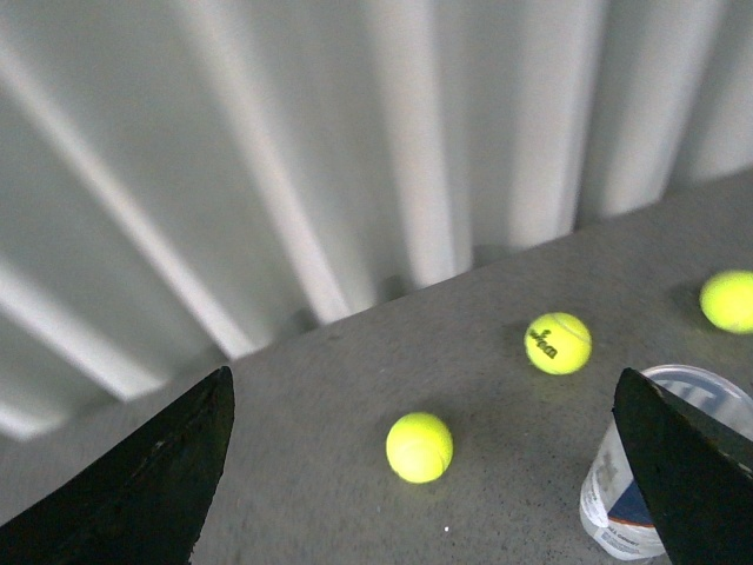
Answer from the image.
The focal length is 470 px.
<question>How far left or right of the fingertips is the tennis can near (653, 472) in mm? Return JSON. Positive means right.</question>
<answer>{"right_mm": 44}</answer>
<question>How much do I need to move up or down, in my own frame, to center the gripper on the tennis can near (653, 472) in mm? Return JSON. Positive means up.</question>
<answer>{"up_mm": -5}</answer>
